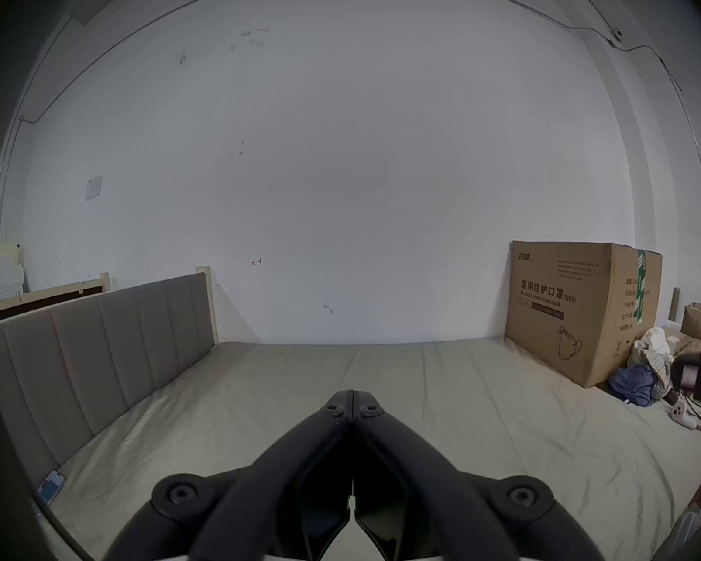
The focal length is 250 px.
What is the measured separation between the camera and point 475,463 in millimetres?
387

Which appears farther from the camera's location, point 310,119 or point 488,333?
point 488,333

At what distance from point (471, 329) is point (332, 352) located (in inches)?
28.01

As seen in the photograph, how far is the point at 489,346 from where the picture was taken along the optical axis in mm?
1018

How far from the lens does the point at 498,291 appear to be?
3.710ft

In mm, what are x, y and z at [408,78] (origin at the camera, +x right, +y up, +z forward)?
(297, 1061, 992)

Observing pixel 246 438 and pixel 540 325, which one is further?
pixel 540 325

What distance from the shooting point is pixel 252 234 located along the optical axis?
1104mm

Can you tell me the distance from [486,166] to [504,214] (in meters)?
0.26

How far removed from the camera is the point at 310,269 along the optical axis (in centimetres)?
112.5

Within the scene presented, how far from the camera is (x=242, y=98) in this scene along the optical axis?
1004 millimetres

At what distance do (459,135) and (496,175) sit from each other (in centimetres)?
27.5

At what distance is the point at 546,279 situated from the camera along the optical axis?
834mm

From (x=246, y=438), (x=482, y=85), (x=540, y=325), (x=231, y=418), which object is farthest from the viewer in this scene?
(x=482, y=85)

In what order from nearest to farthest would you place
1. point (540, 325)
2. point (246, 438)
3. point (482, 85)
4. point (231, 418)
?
point (246, 438), point (231, 418), point (540, 325), point (482, 85)

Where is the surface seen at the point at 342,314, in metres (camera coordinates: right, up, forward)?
(-0.038, -0.161, 1.150)

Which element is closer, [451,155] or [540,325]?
[540,325]

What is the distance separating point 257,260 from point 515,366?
121.8 cm

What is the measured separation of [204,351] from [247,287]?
14.59 inches

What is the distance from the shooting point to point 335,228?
3.612 ft

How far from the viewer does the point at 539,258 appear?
879 millimetres

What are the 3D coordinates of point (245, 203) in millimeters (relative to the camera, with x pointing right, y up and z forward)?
(-505, 372, 1084)

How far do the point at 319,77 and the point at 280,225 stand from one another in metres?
0.82
